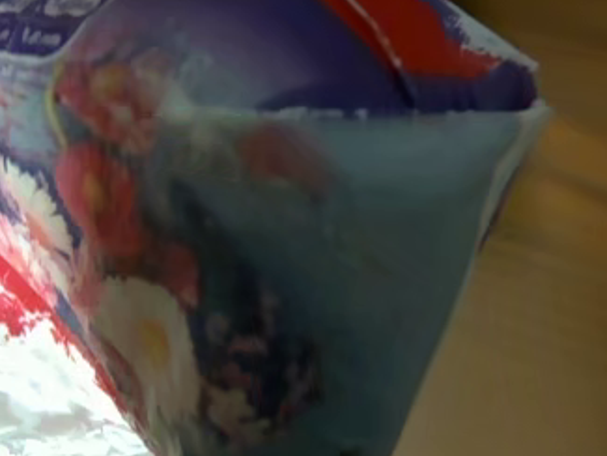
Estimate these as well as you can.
Q: Which of these is closer to the viewer: pixel (86, 419) or pixel (490, 404)? Use a full sentence.
A: Checking pixel (86, 419) against pixel (490, 404), the one with less depth is pixel (86, 419).
Q: the camera and pixel (550, 43) less than 10 in apart? Return a boolean.
A: True
Q: which is nearer, pixel (482, 406) or pixel (533, 159)
Use a full sentence.
A: Of pixel (482, 406) and pixel (533, 159), the shallower in depth is pixel (533, 159).
Q: I need the actual distance from pixel (447, 356) to pixel (490, 404), not the on-screen one. (Unit: inches) Use a full sentence.
A: The vector from pixel (447, 356) to pixel (490, 404) has a length of 1.0 in.
Q: Please tell me the depth of pixel (447, 356) as seen from the camera. (Unit: inches) Use a full sentence.
A: Looking through the camera, pixel (447, 356) is about 7.7 in away.
Q: what is distance of pixel (465, 305) to the camera
(Unit: inches) Use a full sentence.
A: In this image, the depth of pixel (465, 305) is roughly 7.4 in.
